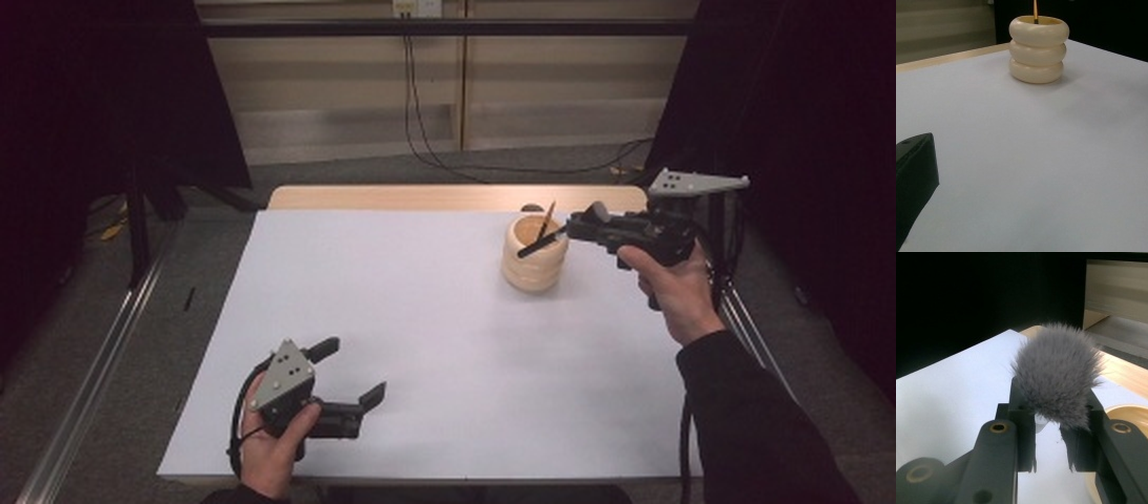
depth check: pixel [1123, 279] vs pixel [1112, 347], which is farther
pixel [1112, 347]
Quick one: pixel [959, 425] nearer the lens than pixel [1121, 325]? Return a boolean.
true
What's the camera depth reading for pixel [1015, 322]? (in inches) Roughly is fine.
43
Is it pixel [994, 351] or pixel [1106, 373] that's closer to the camera?
pixel [1106, 373]
What is the Euclidean distance between pixel [1121, 325] and pixel [1123, 279]? (in inches) Roughly is fine.
24
